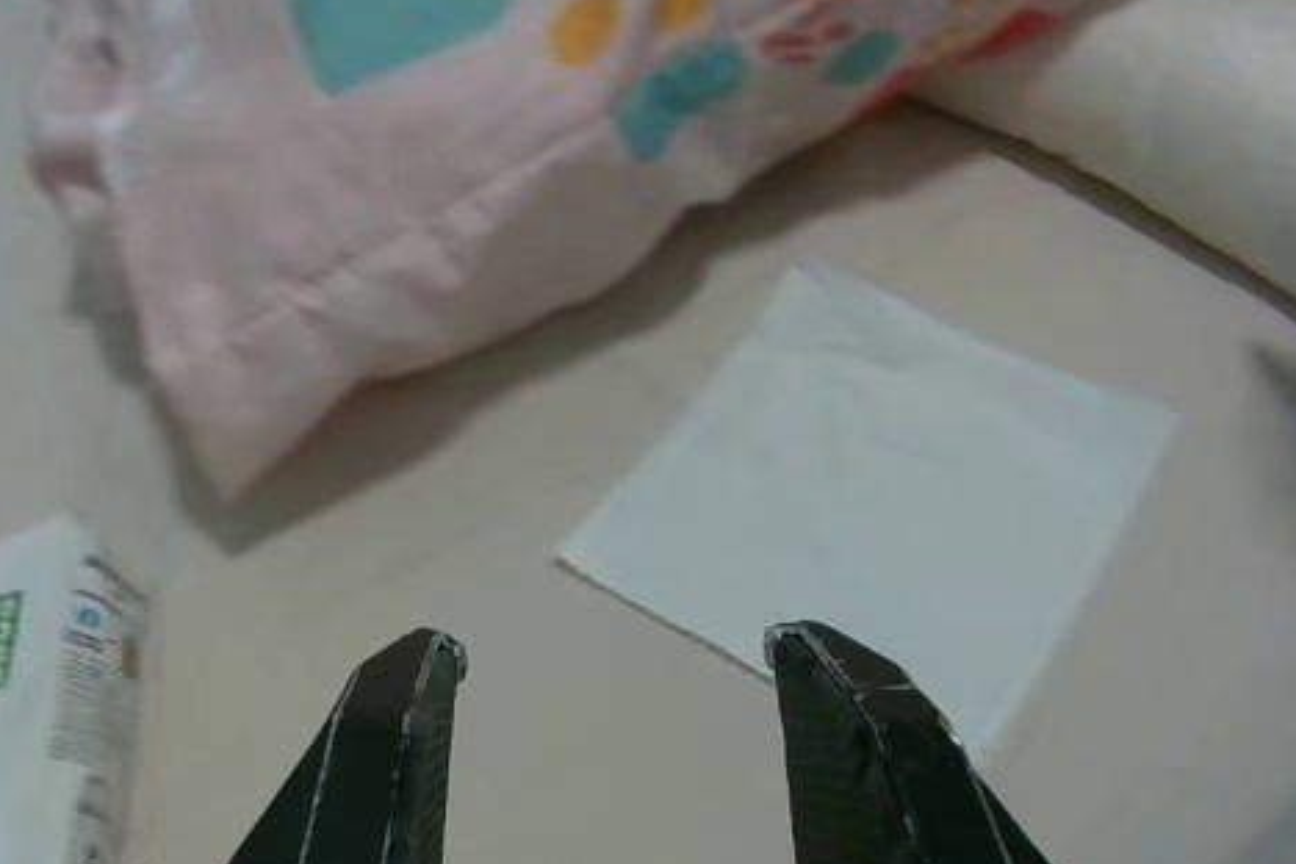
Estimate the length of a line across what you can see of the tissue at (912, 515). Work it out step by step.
Physical size ~ 10.1 cm
Edges: (695, 396), (1081, 608)
Size in pixels = sqrt((1081 - 695)**2 + (608 - 396)**2) = 440 px
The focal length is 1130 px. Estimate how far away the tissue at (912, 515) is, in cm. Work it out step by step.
Depth = focal length * physical size / size in pixels = 1130 * 10.1 / 440 = 25.9 cm
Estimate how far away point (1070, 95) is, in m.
0.314
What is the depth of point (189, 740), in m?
0.248
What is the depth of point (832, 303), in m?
0.299
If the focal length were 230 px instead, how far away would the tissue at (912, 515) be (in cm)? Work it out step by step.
Depth = focal length * physical size / size in pixels = 230 * 10.1 / 440 = 5.3 cm
